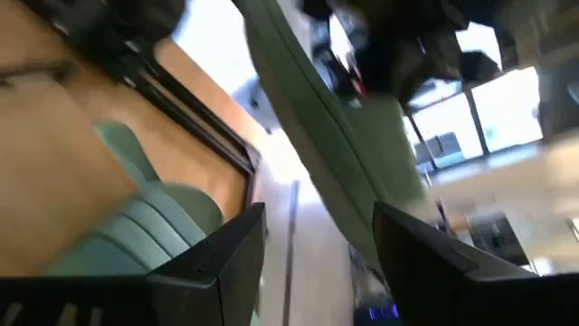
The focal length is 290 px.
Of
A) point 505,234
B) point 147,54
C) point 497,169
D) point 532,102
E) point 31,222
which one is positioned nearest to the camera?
point 31,222

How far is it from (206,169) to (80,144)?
32.7 centimetres

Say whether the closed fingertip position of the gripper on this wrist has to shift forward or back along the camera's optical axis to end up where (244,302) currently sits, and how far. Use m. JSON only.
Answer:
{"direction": "back", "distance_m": 0.032}

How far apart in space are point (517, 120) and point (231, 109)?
15.686ft

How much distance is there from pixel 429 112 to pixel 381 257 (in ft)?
16.369

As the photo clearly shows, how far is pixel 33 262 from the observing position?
208mm

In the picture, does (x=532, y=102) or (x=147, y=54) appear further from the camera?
(x=532, y=102)

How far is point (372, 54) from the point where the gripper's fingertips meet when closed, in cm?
18.8

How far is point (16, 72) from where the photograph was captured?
0.219 m

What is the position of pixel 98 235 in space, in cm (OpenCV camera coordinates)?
(-13.7, 5.0, 20.3)

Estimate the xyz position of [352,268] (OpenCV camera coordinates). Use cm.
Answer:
(62.6, 112.2, 316.1)

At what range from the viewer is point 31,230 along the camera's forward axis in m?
0.213

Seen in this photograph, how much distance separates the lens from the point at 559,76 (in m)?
3.584

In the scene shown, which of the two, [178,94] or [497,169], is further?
[497,169]

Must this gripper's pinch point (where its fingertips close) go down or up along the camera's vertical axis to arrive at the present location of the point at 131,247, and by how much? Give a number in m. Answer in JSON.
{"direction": "down", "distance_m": 0.041}

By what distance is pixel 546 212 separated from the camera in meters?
4.548

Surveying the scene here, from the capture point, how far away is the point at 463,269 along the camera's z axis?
6.1cm

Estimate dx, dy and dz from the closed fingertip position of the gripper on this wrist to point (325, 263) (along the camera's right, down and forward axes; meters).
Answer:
(0.276, 0.901, 2.603)

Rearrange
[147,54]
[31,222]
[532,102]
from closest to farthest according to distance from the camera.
[31,222] < [147,54] < [532,102]

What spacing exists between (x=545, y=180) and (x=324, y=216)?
3726 millimetres

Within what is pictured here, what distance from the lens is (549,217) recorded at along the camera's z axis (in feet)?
14.936

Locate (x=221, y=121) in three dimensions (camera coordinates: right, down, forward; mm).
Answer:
(-163, -94, 658)

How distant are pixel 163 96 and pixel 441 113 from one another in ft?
15.515

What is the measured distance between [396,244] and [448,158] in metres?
5.231

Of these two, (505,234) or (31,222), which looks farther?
(505,234)

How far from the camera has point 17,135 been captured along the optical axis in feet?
0.746

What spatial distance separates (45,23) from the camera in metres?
0.422
